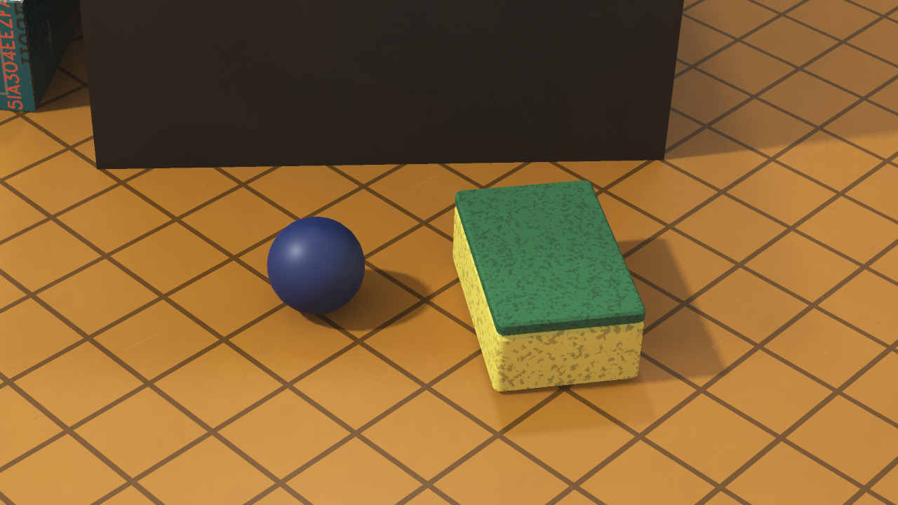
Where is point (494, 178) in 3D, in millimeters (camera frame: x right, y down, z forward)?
(21, -34, 829)

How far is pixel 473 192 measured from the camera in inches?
29.85

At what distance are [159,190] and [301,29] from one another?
98 millimetres

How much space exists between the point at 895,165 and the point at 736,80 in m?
0.096

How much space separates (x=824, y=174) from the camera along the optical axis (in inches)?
33.08

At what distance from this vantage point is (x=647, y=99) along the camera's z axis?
0.824 m

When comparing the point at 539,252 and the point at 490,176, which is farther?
the point at 490,176

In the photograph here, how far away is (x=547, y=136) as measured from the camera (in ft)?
2.731

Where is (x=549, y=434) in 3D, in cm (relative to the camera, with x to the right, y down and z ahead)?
(3.8, 6.9, 69.4)

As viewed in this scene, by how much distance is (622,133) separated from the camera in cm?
83.4

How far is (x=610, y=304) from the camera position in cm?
70.2

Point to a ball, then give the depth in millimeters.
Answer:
(316, 265), 721 millimeters

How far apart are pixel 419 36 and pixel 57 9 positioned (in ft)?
0.651

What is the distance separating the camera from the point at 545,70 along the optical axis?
81.1cm

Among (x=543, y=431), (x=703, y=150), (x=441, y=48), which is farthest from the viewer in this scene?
(x=703, y=150)

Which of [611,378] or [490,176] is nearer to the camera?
[611,378]

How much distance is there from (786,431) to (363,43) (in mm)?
250

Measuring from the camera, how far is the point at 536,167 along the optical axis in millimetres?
837
